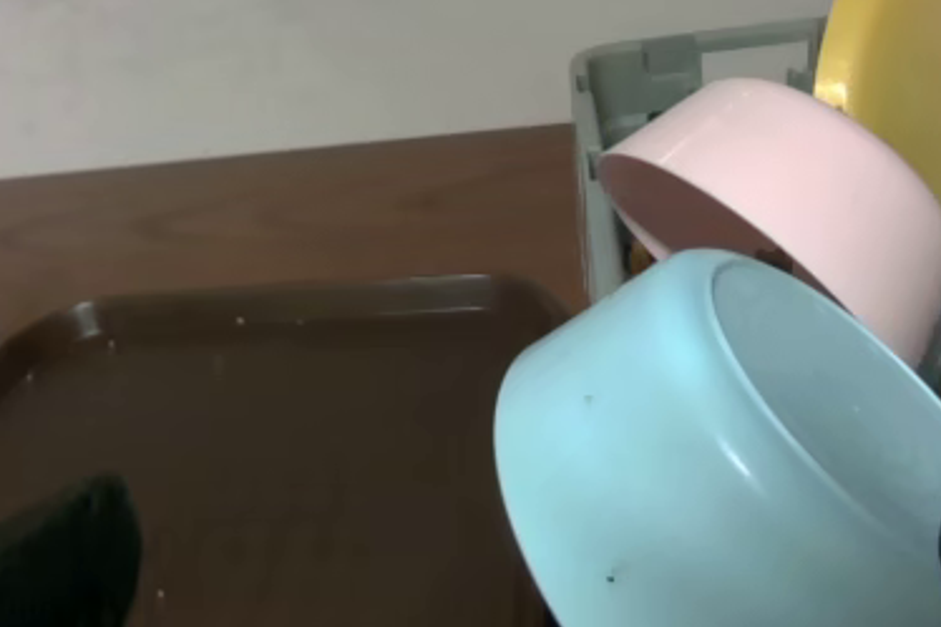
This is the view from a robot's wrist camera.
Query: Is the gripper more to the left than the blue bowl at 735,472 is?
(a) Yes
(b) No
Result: (a)
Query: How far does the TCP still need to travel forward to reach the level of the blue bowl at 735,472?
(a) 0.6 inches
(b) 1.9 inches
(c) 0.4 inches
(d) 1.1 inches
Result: (d)
